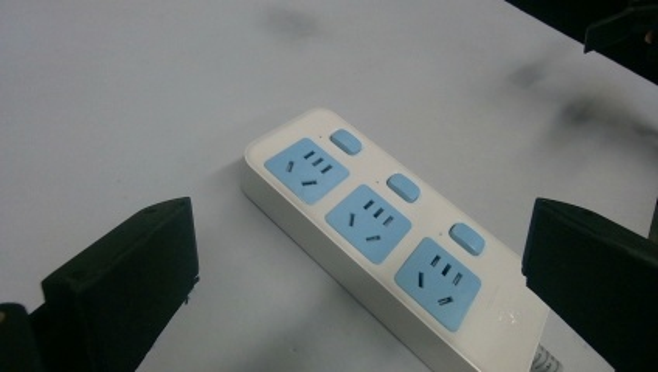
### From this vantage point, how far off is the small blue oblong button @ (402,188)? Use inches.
7.4 inches

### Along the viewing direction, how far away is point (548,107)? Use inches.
13.7 inches

